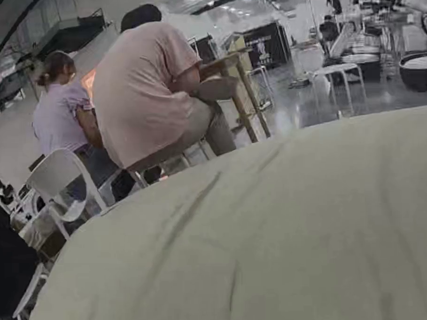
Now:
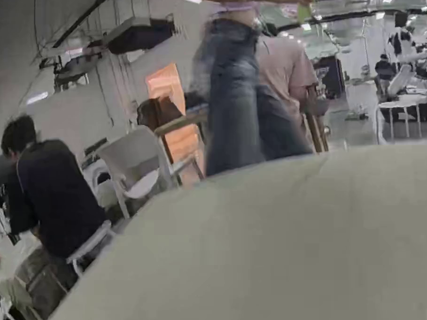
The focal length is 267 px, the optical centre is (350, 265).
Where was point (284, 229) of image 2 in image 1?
[159, 298]
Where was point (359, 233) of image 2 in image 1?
[233, 307]
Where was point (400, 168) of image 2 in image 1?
[310, 170]
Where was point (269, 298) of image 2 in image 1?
out of view
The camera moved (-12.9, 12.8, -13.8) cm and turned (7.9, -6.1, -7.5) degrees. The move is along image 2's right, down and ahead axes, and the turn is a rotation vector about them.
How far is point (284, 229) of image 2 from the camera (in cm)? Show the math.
Match in image 1: (159, 298)
Lens distortion: too large to triangulate
Depth by eye: about 48.6 cm
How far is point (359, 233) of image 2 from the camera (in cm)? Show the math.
Match in image 1: (233, 307)
Lens distortion: too large to triangulate
Depth by eye: about 43.9 cm
